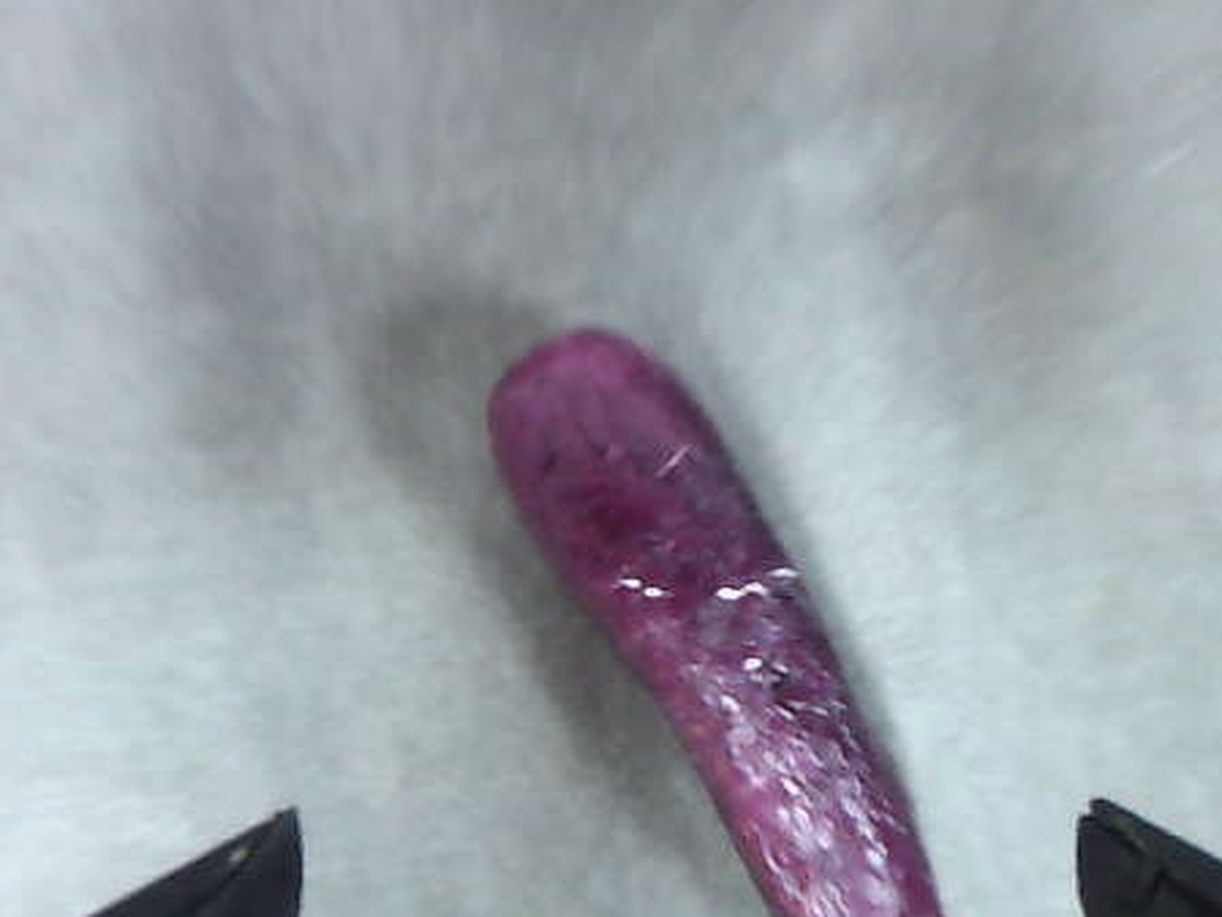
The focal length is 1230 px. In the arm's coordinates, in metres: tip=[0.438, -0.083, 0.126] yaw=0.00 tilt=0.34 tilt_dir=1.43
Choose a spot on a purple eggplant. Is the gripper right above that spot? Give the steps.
Purple eggplant: at (624, 480)
Where the gripper would land: (673, 740)
Gap right in the image ≈ -0.008 m
Gap up in the image ≈ 0.045 m
Image right, in the arm's axes = (cos(yaw), sin(yaw)) = (cos(0.00), sin(0.00)) = (1.000, 0.000)
Image up, in the arm's axes = (-sin(yaw), cos(yaw)) = (0.000, 1.000)
Move = gap right · image right + gap up · image up = -0.008 · (1.000, 0.000) + 0.045 · (0.000, 1.000) = (-0.008, 0.045) m
Goal = tip + move = (0.438, -0.083) + (-0.008, 0.045) = (0.430, -0.038) m
Length of the move = √((-0.008)² + 0.045²) = 0.046 m
Lined up (within 0.02 m)? 0.046 ≥ 0.02, so no
